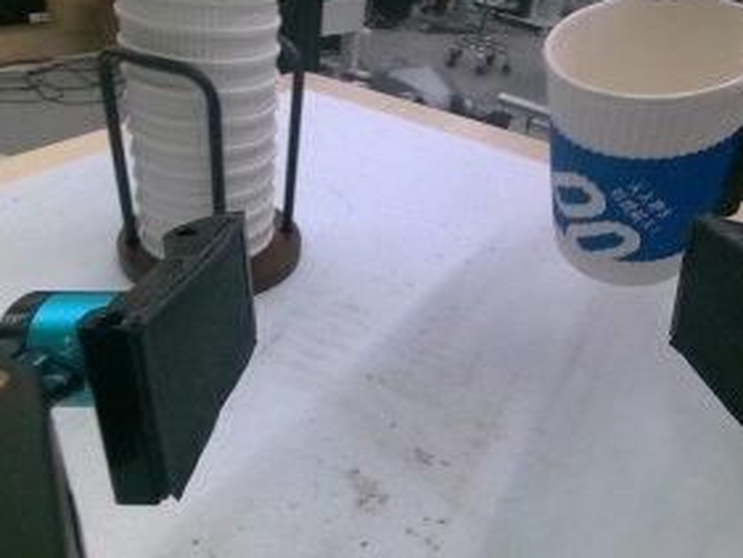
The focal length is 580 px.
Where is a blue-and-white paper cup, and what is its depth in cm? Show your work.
Pixel: (659, 59)
Endpoints: (549, 87), (728, 166)
Size in the image = sqrt((728 - 549)^2 + (166 - 87)^2) = 196 px
Actual size: about 6.6 cm
Distance = focal length * actual size / size in the image = 580 * 6.6 / 196 = 19.5 cm
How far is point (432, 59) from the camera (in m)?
3.358
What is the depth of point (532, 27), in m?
4.555
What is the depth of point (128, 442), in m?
0.072
